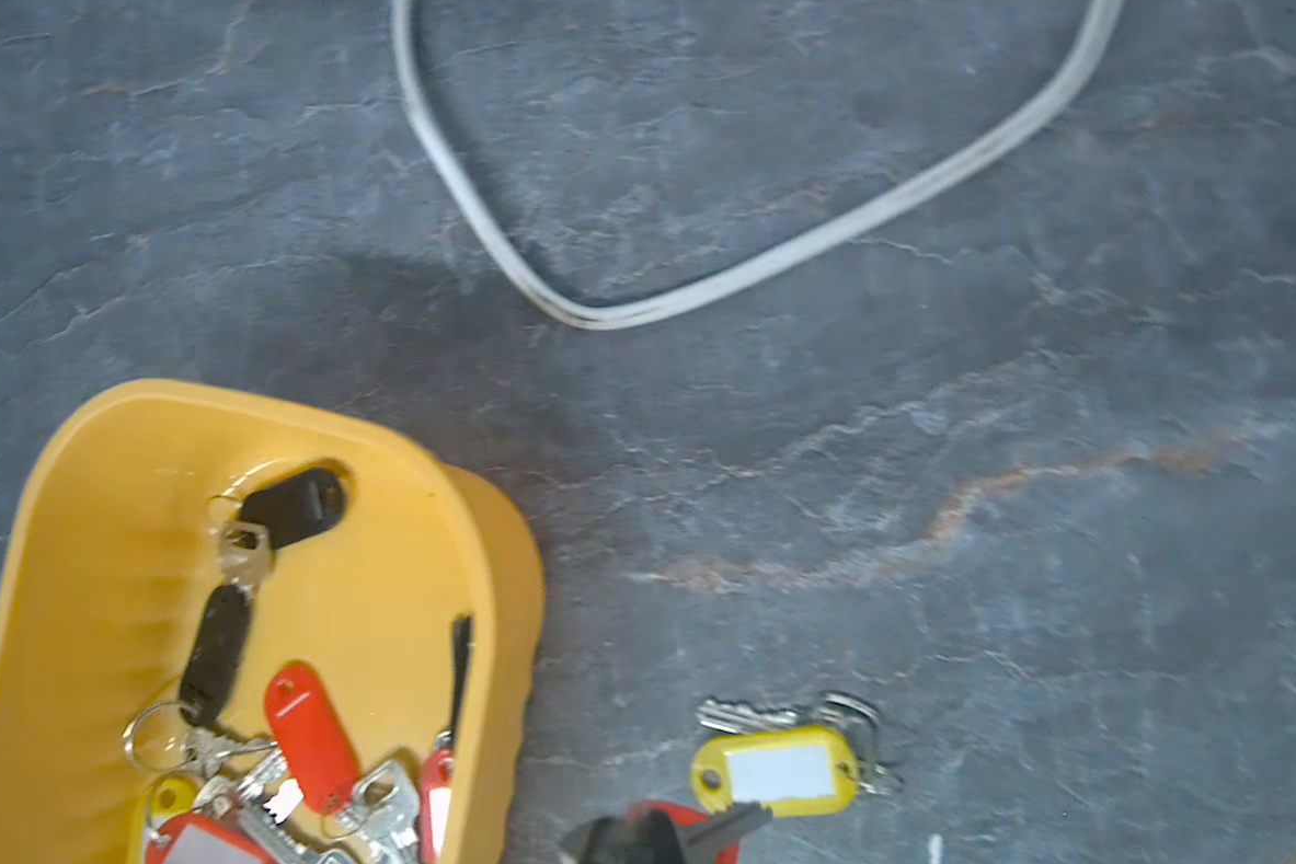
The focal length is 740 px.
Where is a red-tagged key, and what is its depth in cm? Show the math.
Pixel: (296, 699)
Opposite edges: (280, 669), (342, 808)
Apparent size = √((342 − 280)² + (808 − 669)²) = 152 px
True size ≈ 5.0 cm
Distance = focal length × true size ÷ apparent size = 740 × 5.0 ÷ 152 = 24.3 cm
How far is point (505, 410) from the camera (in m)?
0.26
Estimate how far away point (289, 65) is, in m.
0.30
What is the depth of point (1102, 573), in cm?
20.0
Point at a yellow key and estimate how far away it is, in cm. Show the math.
Pixel: (793, 771)
Opposite edges: (693, 785), (857, 764)
Apparent size = √((857 − 693)² + (785 − 764)²) = 165 px
True size ≈ 4.9 cm
Distance = focal length × true size ÷ apparent size = 740 × 4.9 ÷ 165 = 22.0 cm
